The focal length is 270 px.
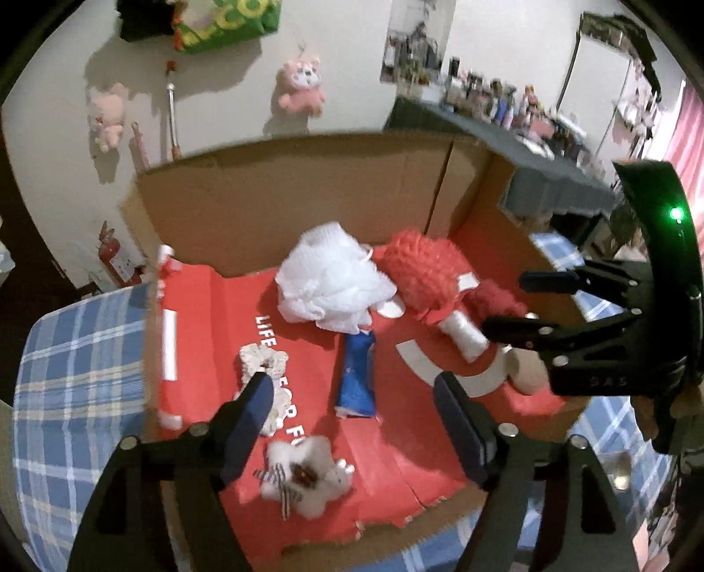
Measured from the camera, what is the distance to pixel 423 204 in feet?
0.898

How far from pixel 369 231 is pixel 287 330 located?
0.443 feet

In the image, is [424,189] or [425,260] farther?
[424,189]

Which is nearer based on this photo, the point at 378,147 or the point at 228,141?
the point at 378,147

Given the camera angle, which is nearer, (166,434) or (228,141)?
(166,434)

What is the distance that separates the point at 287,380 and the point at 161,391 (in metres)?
0.100

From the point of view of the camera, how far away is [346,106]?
35.30 inches

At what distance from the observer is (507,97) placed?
32.89 inches

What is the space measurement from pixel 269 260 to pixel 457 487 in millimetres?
264

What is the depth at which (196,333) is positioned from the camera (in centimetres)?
18.8

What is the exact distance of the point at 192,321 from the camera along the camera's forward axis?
0.626 ft

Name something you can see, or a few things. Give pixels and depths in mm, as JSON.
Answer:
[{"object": "open cardboard box", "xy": [285, 197], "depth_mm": 211}, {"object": "small white plush", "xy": [302, 475], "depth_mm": 153}, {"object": "cream scrunchie", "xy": [264, 360], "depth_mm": 188}, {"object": "white bath pouf", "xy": [334, 277], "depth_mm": 191}, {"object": "red plush", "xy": [498, 299], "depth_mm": 243}, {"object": "blue cloth roll", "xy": [359, 374], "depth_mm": 196}]

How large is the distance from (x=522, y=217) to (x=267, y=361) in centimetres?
90.4

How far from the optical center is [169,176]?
0.491 feet

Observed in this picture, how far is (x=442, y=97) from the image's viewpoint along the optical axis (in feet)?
2.826

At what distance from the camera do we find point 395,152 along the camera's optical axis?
0.210 metres

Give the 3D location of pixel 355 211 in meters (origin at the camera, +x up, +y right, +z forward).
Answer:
(0.091, 0.003, 0.252)

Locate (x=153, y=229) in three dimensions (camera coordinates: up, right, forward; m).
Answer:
(0.063, -0.164, 0.172)
